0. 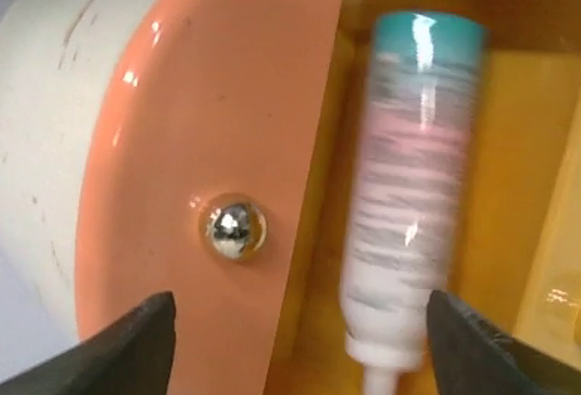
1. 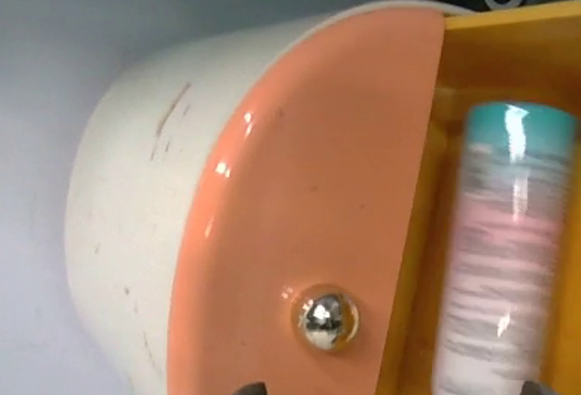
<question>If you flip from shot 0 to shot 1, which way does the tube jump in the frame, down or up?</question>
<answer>down</answer>
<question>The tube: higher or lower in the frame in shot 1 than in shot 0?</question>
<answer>lower</answer>
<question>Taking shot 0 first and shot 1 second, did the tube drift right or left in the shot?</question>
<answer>right</answer>
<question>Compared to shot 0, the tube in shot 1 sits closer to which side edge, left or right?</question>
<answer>right</answer>
